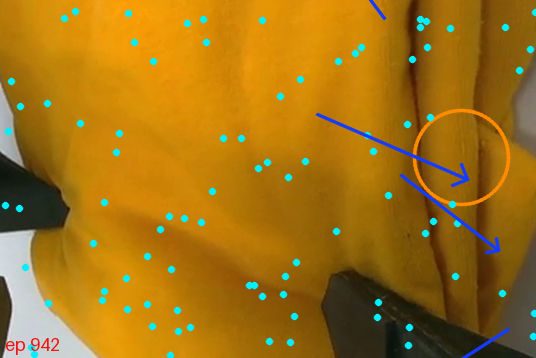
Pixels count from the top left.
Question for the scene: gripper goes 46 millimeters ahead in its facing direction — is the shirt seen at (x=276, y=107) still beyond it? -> No.
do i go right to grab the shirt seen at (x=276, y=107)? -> Yes.
